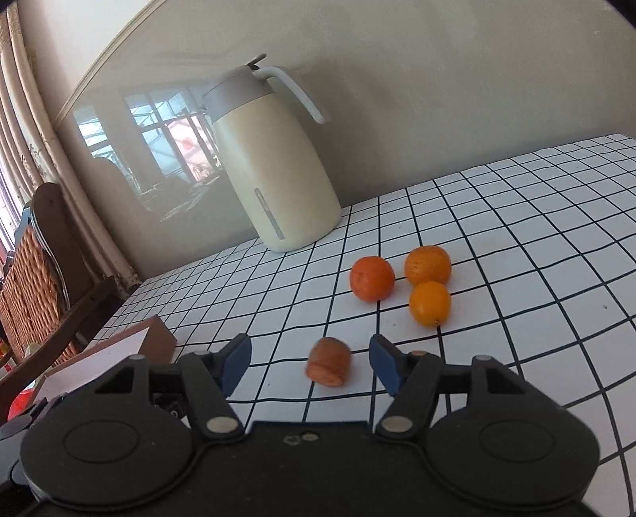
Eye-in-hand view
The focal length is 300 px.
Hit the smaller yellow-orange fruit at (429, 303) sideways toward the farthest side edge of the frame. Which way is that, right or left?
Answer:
Left
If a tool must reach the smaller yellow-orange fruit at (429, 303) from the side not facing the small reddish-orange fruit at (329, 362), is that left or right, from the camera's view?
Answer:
Right
